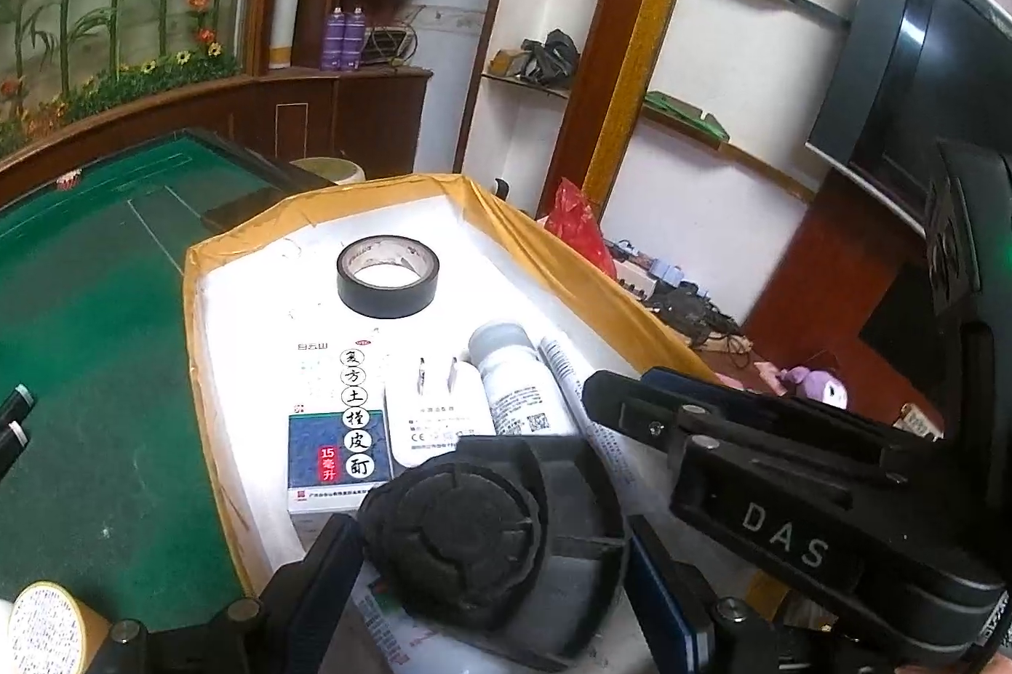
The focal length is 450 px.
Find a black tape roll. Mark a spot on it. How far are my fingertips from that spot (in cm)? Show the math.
Where the fingertips would meet: pixel (488, 514), depth ≈ 13.1 cm
Black tape roll: pixel (365, 299), depth ≈ 22.2 cm
Ahead = object depth - fingertip depth = 22.2 - 13.1 = 9.1 cm
Right of the fingertips ≈ -6.4 cm
Down from the fingertips ≈ -8.6 cm
Distance = sqrt(ahead^2 + right^2 + down^2) = sqrt(9.1^2 + (-6.4)^2 + (-8.6)^2) = 14.1 cm
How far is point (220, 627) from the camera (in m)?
0.06
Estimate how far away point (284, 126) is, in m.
1.08
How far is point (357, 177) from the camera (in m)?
1.03
